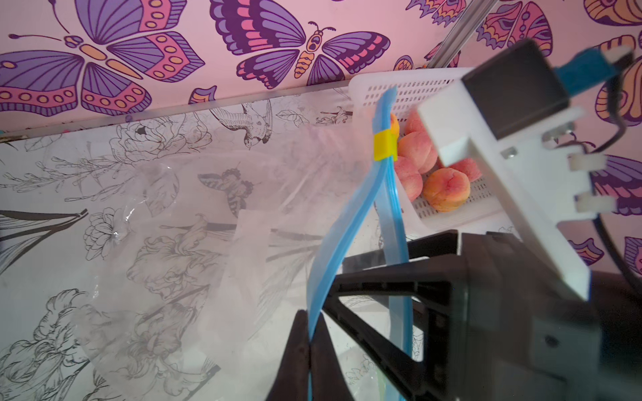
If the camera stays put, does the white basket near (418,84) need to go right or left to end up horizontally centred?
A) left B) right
A) left
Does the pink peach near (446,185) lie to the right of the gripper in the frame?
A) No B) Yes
B) Yes
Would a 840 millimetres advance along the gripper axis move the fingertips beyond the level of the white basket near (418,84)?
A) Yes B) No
A) Yes
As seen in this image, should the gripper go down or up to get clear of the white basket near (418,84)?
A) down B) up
A) down
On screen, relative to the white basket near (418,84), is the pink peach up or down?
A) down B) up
A) down
